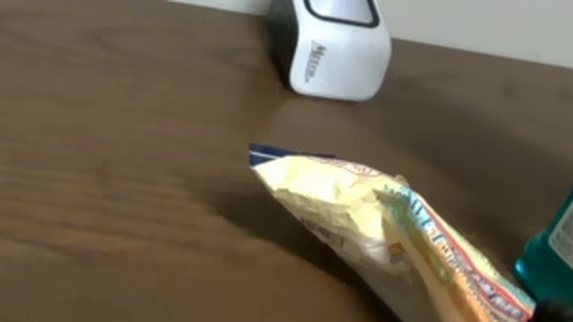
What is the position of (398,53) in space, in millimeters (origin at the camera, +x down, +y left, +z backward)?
(-116, -118, -661)

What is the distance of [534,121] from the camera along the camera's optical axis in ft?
2.082

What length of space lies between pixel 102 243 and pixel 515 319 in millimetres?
205

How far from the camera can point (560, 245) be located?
0.385 metres

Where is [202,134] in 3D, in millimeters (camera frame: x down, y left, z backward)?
(-19, 60, -431)

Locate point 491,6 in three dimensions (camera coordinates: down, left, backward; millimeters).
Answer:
(-173, -225, -692)

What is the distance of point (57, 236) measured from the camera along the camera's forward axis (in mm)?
315

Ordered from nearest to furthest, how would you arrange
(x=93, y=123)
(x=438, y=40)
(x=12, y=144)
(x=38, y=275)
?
(x=38, y=275), (x=12, y=144), (x=93, y=123), (x=438, y=40)

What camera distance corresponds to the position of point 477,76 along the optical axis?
683 mm

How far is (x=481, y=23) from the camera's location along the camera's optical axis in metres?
0.703

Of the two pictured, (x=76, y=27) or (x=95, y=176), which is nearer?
(x=95, y=176)

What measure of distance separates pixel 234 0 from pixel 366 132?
0.204 m

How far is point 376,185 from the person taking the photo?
311 millimetres

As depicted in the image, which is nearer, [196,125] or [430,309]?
[430,309]

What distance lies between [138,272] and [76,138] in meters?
0.113

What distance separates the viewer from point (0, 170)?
33.8 centimetres

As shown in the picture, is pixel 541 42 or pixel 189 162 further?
pixel 541 42

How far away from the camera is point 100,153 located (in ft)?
1.240

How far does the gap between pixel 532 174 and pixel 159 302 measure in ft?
1.203

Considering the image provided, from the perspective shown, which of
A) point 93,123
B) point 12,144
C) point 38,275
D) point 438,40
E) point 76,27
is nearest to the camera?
point 38,275

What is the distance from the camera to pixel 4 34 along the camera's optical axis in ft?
1.470

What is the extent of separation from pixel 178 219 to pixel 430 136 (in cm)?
26.6

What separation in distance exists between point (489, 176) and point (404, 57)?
0.189 metres
